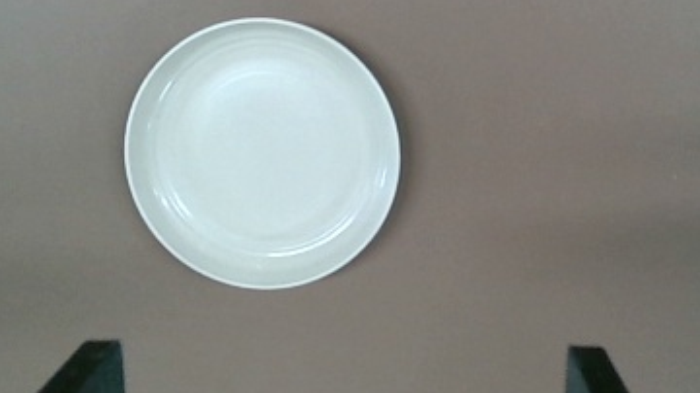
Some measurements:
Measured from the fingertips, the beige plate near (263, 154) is 406 mm away.
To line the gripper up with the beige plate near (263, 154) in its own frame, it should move 88 mm left and 35 mm down.
